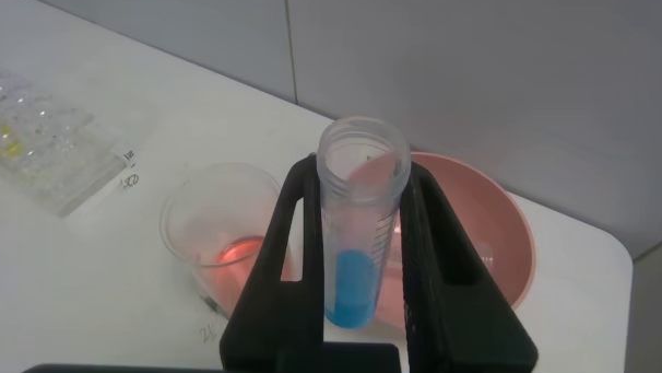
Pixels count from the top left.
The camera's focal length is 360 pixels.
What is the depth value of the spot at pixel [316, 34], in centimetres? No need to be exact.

Roughly 36 centimetres

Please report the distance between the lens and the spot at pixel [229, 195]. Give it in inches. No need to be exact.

Roughly 13 inches

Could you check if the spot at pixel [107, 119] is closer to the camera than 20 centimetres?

No

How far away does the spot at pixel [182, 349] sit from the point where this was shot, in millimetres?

Roughly 275 millimetres

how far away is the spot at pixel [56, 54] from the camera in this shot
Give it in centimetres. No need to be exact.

Roughly 53 centimetres

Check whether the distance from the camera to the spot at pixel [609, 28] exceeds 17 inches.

No

